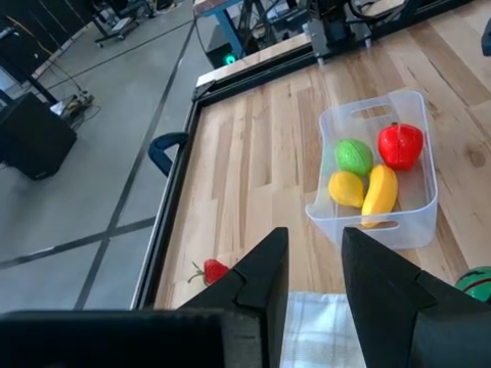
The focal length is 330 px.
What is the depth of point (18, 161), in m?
2.980
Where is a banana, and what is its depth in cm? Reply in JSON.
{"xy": [380, 192], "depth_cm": 39.3}
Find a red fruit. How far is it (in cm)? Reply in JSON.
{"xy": [401, 145], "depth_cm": 39.6}
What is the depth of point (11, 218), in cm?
284.6
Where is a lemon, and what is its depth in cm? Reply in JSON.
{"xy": [347, 188], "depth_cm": 40.9}
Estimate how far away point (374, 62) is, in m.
0.654
